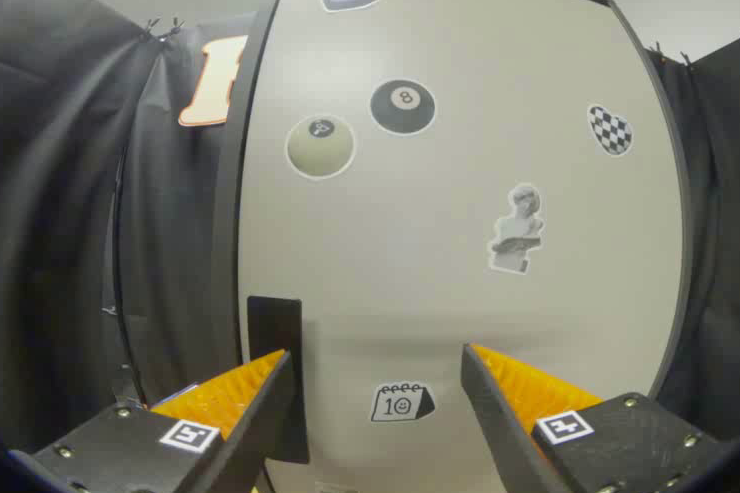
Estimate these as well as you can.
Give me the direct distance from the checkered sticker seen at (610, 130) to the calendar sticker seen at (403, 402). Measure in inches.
9.9 in.
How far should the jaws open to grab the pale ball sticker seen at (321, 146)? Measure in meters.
0.038 m.
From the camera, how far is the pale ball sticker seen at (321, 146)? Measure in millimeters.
175 mm.
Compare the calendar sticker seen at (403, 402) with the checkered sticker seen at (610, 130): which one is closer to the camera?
The calendar sticker.
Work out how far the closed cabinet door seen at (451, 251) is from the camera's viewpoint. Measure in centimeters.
17.2 cm.
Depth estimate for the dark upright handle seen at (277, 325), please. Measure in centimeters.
15.9 cm.
